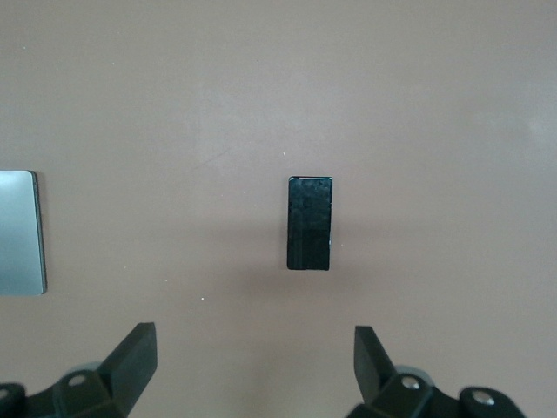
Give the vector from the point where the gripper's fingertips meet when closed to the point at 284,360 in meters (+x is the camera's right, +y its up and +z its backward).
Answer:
(0.017, -0.208, -0.434)

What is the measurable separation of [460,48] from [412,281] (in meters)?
0.391

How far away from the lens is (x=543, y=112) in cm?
54.9

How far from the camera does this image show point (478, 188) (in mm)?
564

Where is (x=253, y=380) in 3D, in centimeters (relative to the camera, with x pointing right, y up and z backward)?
(-4.9, -30.5, -60.2)

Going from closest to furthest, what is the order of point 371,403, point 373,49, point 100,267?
point 371,403, point 373,49, point 100,267

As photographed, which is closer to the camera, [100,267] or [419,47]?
[419,47]

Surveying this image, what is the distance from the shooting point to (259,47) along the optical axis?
0.533 m

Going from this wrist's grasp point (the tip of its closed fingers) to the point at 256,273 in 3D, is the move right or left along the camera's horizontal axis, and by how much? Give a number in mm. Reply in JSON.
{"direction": "left", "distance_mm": 31}

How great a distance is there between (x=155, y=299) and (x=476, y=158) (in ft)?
1.951

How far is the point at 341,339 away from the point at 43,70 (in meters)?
0.668

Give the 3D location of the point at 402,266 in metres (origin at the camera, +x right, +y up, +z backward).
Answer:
(0.210, -0.096, -0.579)

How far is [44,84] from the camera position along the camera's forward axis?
1.759 feet

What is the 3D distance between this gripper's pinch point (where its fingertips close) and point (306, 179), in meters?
0.409

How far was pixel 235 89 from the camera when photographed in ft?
1.772

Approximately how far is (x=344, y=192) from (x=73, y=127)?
457 millimetres

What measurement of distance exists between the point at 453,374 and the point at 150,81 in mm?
729

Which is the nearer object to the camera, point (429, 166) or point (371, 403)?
point (371, 403)

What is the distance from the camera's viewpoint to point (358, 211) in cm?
56.7

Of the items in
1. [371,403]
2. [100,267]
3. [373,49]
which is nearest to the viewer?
[371,403]

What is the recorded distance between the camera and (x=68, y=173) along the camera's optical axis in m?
0.554

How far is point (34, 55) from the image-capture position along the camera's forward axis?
0.531 meters

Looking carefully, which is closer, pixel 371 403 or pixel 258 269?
pixel 371 403

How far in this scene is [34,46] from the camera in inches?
20.84

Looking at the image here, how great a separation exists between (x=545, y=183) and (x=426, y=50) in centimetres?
30.1

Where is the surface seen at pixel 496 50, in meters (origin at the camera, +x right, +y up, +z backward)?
(0.347, 0.258, -0.537)

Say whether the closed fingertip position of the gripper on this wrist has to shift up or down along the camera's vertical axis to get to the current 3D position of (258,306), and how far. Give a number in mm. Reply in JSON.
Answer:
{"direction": "down", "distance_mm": 107}
